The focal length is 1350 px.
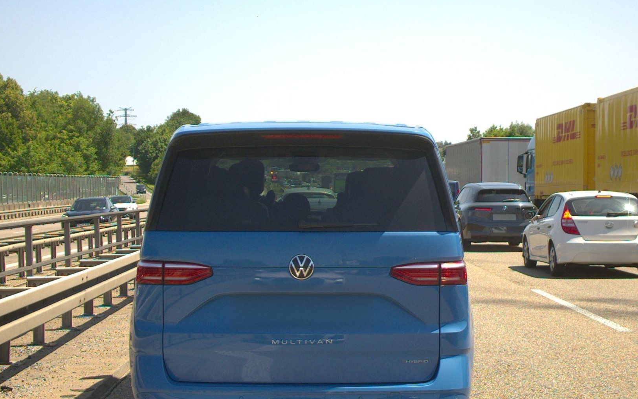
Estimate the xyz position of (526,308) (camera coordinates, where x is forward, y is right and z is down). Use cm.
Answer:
(1706, 263, 137)

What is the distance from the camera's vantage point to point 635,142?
34.2 meters

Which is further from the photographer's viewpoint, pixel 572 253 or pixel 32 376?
pixel 572 253

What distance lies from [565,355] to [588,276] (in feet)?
38.0

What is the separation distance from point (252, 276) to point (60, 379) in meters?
3.62

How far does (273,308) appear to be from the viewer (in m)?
7.01

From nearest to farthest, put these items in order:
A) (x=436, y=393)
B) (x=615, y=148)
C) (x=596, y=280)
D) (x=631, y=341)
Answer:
(x=436, y=393) → (x=631, y=341) → (x=596, y=280) → (x=615, y=148)

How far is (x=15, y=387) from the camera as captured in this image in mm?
9720

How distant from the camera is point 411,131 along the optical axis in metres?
7.72

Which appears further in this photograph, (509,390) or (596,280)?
(596,280)

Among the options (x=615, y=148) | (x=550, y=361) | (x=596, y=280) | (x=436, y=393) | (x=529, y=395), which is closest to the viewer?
(x=436, y=393)

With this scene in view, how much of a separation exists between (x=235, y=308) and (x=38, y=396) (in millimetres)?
2891

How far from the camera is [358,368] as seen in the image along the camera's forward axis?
6.96 m

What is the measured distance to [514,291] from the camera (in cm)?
1980

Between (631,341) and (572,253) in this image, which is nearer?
(631,341)

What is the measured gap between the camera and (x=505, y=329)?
14.6 m

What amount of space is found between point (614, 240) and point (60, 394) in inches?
583

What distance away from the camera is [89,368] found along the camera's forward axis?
422 inches

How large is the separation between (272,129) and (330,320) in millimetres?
1119

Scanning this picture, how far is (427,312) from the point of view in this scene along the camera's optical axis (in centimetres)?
700

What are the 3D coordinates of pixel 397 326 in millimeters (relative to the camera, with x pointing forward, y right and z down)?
(7013, 408, 657)

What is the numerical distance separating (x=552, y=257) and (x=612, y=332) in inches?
401

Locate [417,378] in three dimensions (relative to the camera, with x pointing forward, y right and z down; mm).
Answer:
(6997, 509, 926)
